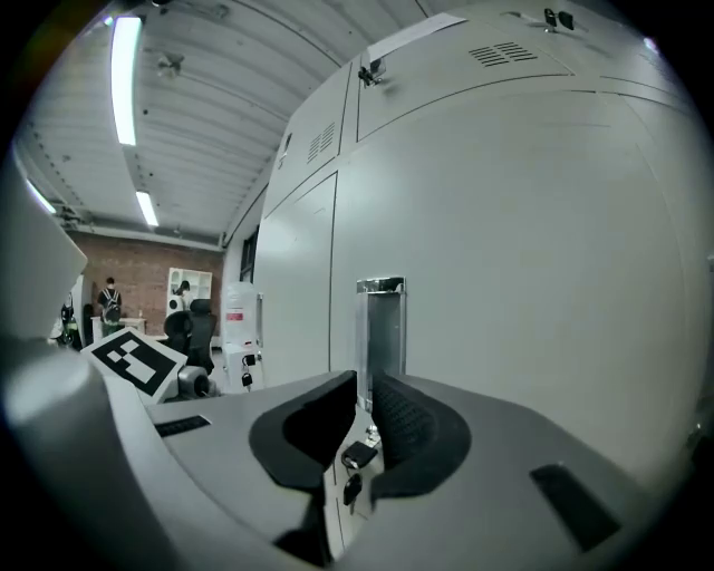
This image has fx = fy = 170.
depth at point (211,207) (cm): 239.0
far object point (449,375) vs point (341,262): point (341,262)
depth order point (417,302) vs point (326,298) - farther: point (326,298)
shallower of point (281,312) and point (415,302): point (415,302)
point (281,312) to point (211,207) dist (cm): 376.0
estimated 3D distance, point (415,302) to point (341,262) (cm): 8.6
